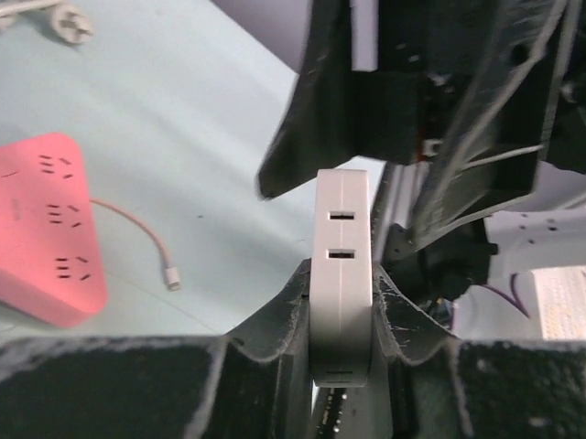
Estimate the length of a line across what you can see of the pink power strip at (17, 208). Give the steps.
Real size ≈ 12.1 cm
Endpoints: (6, 146), (38, 317)
Size in the image = √((38 − 6)² + (317 − 146)²) = 174 px
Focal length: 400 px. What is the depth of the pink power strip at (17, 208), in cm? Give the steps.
Distance = focal length × real size ÷ size in the image = 400 × 12.1 ÷ 174 = 27.8 cm
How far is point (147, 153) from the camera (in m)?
0.396
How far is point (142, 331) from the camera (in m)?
0.316
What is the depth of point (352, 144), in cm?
23.2
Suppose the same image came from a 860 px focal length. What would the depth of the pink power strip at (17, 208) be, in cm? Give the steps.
Distance = focal length × real size ÷ size in the image = 860 × 12.1 ÷ 174 = 59.8 cm
